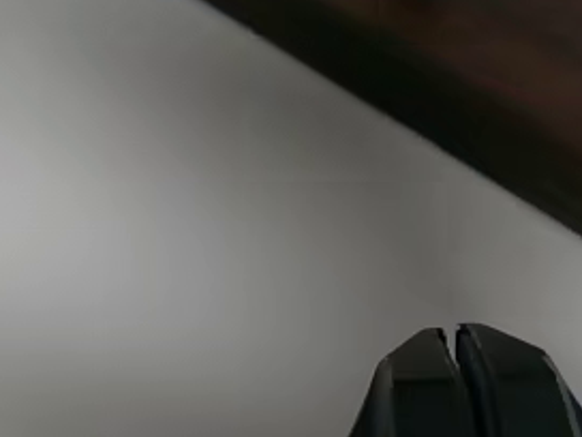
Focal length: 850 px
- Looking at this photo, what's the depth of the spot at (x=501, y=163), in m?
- Roughly 0.122m
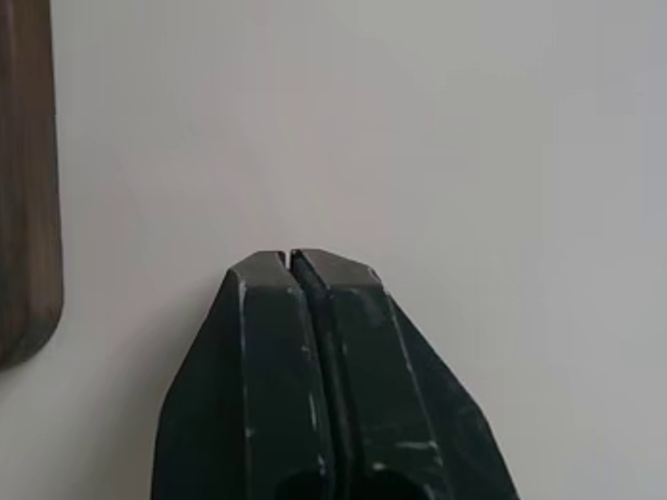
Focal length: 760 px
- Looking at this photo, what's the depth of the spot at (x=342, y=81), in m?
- Roughly 0.112m
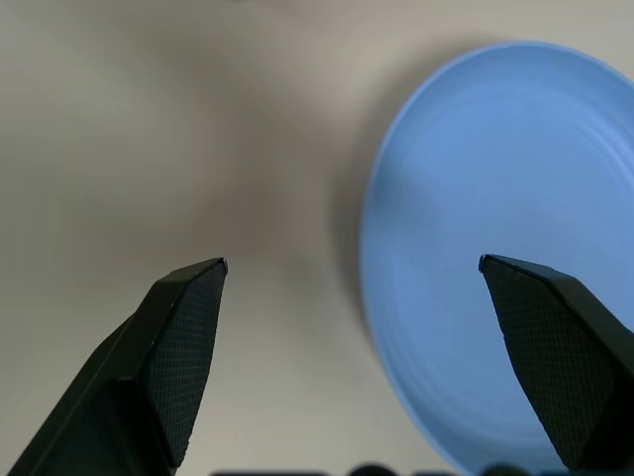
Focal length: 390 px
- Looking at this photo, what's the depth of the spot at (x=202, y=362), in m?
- Roughly 0.085m
